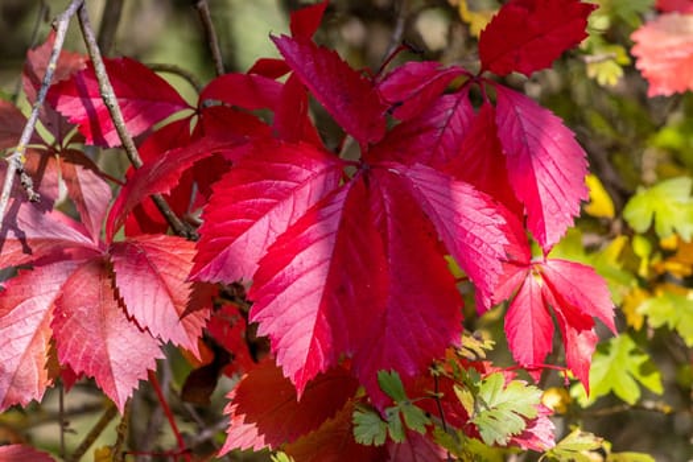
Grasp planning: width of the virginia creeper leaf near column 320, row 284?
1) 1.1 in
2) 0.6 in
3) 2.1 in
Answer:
3)
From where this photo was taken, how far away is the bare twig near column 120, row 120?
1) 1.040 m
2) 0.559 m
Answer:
2)
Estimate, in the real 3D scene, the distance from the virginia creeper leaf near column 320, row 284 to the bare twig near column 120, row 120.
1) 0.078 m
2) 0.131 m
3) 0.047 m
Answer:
2)
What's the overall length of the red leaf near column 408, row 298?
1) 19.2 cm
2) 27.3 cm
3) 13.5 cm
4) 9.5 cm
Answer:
4)
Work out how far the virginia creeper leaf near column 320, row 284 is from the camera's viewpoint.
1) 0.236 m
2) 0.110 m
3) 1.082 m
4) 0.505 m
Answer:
4)
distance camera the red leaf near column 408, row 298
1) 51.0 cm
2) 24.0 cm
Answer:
1)
